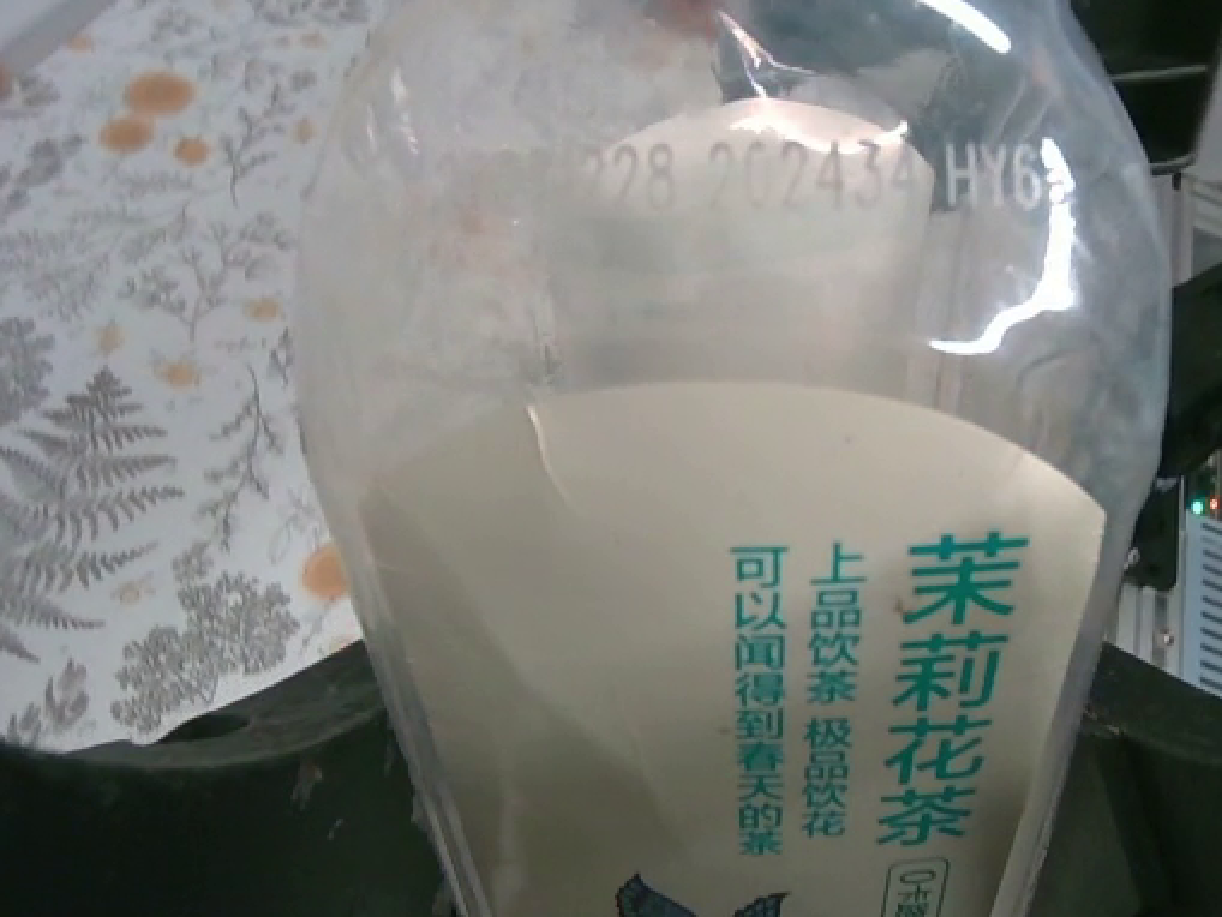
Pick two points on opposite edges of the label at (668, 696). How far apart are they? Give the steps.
True span ≈ 4.9 cm
Edges: (418, 696), (1057, 696)
Span in the image = 1057 - 418 = 639 px
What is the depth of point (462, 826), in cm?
7.7
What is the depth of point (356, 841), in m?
0.072
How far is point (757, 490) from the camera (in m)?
0.061
